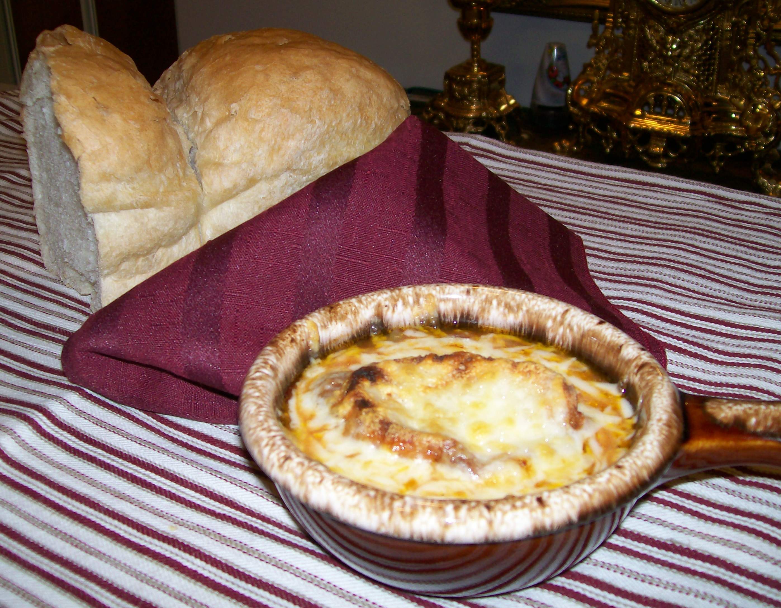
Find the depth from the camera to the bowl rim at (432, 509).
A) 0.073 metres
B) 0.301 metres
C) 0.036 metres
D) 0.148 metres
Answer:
B)
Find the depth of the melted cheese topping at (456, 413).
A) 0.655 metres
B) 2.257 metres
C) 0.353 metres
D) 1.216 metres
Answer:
C)
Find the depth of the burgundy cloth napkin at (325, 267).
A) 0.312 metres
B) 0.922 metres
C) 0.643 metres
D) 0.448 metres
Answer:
D)
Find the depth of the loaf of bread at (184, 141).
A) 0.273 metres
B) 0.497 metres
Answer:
B)
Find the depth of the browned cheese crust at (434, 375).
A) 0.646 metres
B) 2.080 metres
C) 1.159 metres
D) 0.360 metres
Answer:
D)
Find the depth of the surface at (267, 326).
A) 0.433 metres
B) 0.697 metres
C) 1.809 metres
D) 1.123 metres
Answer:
A)
